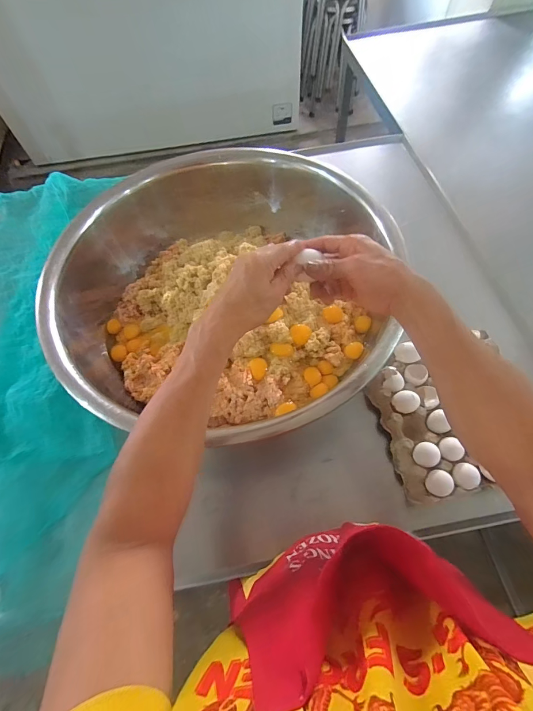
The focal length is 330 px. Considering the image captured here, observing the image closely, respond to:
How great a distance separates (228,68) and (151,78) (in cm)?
52.0

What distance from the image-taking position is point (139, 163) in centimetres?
246.7

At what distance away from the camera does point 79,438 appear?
62.1 centimetres

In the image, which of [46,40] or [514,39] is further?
[46,40]

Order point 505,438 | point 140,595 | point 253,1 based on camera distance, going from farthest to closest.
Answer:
point 253,1
point 505,438
point 140,595

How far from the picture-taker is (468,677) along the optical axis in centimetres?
18.3

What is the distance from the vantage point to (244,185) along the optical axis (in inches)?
31.09

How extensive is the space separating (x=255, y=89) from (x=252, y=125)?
22.2 cm

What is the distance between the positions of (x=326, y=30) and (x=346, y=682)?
9.254ft

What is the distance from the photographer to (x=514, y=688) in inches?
6.74

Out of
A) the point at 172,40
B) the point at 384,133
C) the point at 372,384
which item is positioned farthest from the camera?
the point at 172,40

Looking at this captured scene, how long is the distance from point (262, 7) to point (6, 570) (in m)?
2.656

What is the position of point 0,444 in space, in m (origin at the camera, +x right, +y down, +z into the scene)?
(-0.510, 0.171, 0.639)

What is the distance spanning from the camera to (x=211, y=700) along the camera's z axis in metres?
0.201

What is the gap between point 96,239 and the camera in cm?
73.0

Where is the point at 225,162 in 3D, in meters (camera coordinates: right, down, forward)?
(-0.093, -0.433, 0.750)

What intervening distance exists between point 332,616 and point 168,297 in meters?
0.599

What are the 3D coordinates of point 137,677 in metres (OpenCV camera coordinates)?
(-0.085, 0.212, 0.219)

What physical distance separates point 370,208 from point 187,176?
41.0 centimetres

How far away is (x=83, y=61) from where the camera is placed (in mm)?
2067

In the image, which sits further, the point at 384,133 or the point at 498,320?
the point at 384,133

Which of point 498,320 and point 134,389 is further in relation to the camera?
point 498,320

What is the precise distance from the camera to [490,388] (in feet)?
1.114
